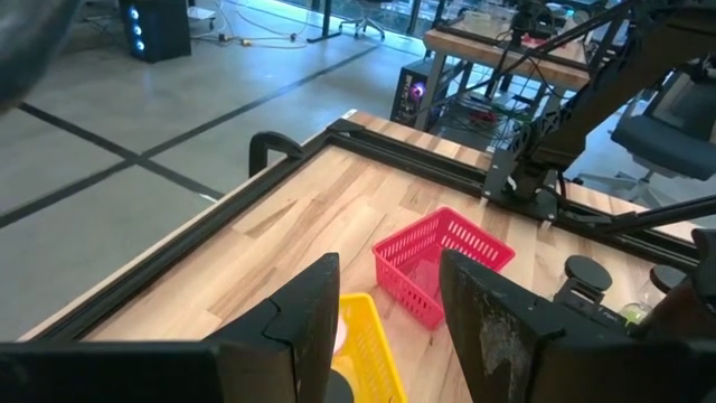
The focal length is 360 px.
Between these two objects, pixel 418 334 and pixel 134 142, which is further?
pixel 134 142

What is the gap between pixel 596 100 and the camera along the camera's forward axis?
1.441ft

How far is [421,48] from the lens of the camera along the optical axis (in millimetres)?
4734

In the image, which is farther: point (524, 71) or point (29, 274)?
point (524, 71)

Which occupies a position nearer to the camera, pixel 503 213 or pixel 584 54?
pixel 503 213

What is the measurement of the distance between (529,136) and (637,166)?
2736mm

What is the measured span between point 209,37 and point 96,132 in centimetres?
220.5

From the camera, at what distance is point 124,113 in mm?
2419

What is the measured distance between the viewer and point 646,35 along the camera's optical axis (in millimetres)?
345

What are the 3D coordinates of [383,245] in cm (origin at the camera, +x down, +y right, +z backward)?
(4.7, 2.7, -42.3)

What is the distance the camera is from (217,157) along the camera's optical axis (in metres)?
2.17

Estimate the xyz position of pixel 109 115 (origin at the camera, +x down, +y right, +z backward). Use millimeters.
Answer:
(-589, -1653, -2360)

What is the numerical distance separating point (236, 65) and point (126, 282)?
11.373 ft

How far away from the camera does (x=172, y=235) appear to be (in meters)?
0.44

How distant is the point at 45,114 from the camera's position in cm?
225.2

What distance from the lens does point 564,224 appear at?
0.60 meters

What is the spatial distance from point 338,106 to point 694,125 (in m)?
2.32

